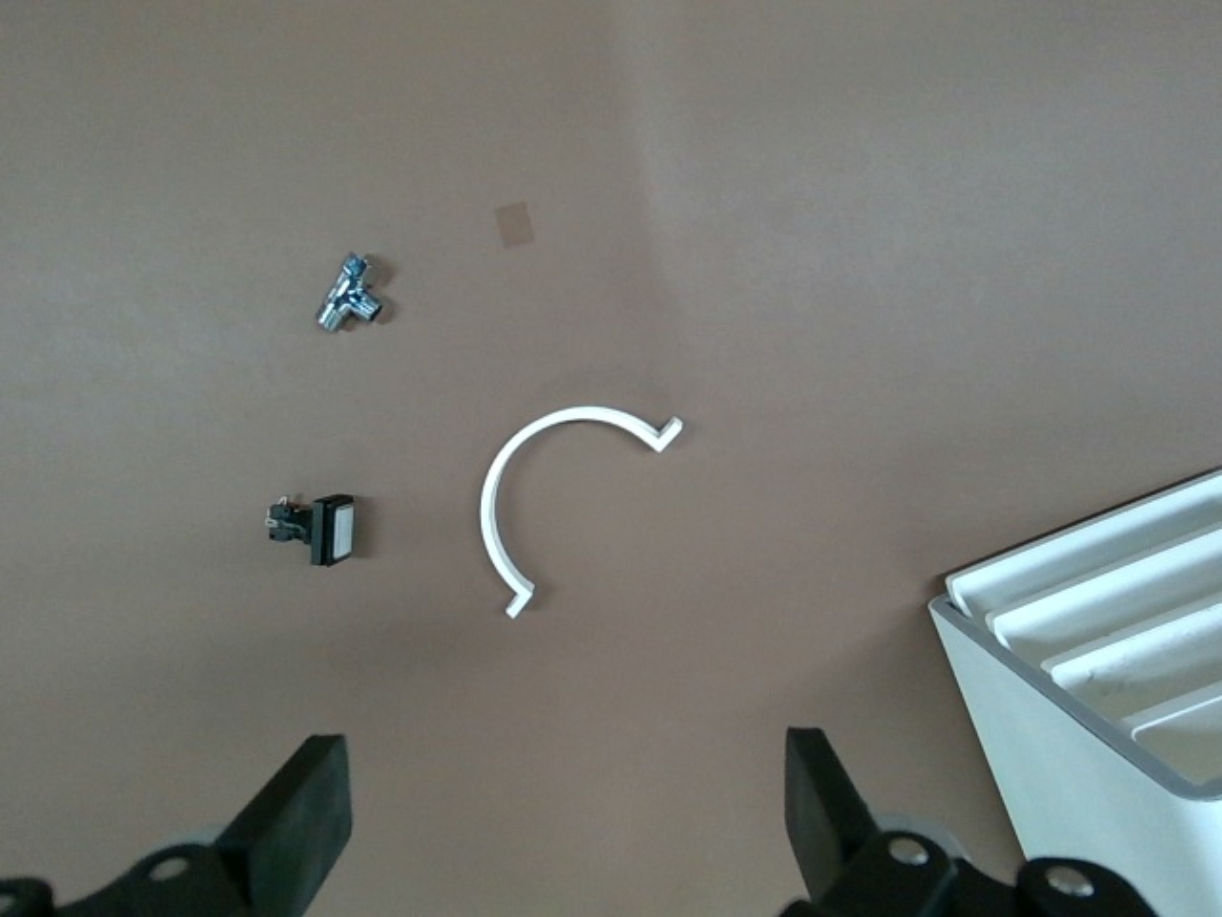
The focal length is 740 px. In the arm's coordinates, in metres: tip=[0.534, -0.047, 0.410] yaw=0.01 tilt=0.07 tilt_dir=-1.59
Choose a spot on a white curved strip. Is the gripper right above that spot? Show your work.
White curved strip: pixel (604, 415)
Spot straight below the gripper: (604, 460)
Error right in the picture ≈ 0.000 m
Error up in the picture ≈ 0.036 m
Picture right, in the arm's axes = (cos(yaw), sin(yaw)) = (cos(0.01), sin(0.01)) = (1.000, 0.010)
Picture up, in the arm's axes = (-sin(yaw), cos(yaw)) = (-0.010, 1.000)
Move = error right × picture right + error up × picture up = 0.000 × (1.000, 0.010) + 0.036 × (-0.010, 1.000) = (0.000, 0.036) m
Goal = tip + move = (0.534, -0.047) + (0.000, 0.036) = (0.534, -0.011) m
Distance to move = √(0.000² + 0.036²) = 0.036 m
Lined up (within 0.02 m)? 0.036 ≥ 0.02, so no
